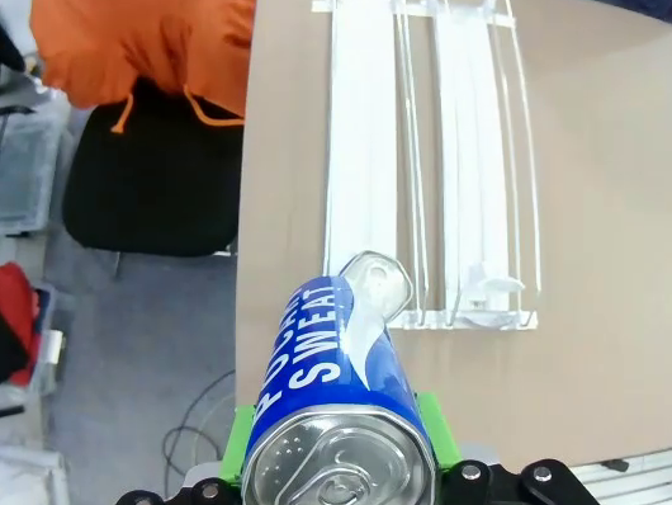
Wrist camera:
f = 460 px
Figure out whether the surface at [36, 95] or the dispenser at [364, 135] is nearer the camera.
The dispenser at [364, 135]
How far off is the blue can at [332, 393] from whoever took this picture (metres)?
0.106 metres
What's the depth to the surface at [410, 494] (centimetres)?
10.4 centimetres
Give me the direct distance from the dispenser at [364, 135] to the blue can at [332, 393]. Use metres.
0.394 metres
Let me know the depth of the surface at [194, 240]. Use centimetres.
98.4 centimetres
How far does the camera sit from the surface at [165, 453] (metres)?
1.284 metres
